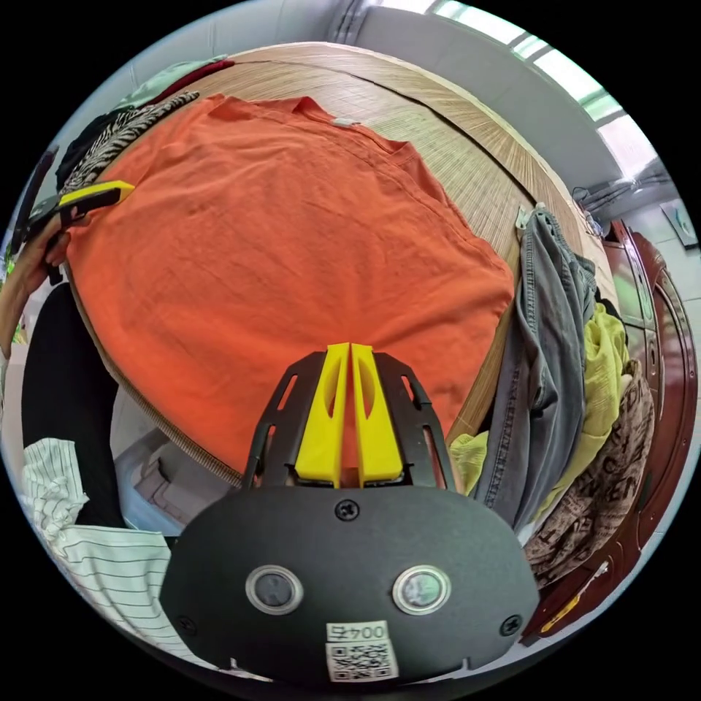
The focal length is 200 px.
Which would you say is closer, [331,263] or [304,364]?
[304,364]

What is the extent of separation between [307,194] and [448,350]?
21.2cm

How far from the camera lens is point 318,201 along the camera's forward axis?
168 millimetres

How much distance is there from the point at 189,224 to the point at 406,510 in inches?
9.97

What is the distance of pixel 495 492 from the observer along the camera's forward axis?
6.58 inches

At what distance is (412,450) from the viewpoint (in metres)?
0.064

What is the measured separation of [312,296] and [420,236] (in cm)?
13.7

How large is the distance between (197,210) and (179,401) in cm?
18.1

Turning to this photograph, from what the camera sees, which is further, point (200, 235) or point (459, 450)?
point (459, 450)

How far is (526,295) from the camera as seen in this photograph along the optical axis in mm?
212

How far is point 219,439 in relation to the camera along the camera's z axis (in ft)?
0.464

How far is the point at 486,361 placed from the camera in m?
0.217

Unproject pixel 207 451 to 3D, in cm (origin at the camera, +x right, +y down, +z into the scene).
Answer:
(-12.5, 8.3, 13.7)

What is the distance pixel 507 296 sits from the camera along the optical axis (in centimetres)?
20.6

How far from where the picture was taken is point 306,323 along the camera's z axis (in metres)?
0.164

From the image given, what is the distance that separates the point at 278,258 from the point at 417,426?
0.542 ft

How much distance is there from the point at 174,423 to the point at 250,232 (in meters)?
0.182

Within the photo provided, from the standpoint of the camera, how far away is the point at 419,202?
0.622ft

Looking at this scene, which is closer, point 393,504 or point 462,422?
point 393,504

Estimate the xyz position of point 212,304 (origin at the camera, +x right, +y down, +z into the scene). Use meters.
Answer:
(-0.117, -0.042, 0.144)

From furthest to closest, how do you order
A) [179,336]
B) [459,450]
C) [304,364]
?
[459,450]
[179,336]
[304,364]

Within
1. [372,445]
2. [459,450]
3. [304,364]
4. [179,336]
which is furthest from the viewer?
[459,450]

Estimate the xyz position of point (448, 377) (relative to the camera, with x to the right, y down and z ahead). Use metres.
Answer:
(0.094, 0.022, 0.186)
